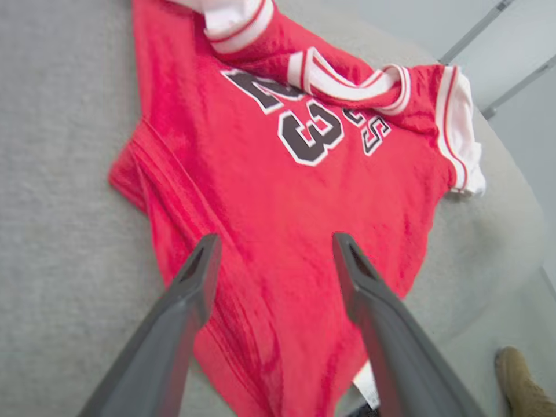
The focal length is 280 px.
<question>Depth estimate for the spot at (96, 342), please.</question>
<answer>Around 121 mm</answer>
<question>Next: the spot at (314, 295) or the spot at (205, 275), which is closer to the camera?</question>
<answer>The spot at (205, 275)</answer>
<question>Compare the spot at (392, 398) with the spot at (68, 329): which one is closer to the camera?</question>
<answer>The spot at (392, 398)</answer>
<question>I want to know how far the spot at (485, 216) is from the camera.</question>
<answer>Around 371 mm</answer>
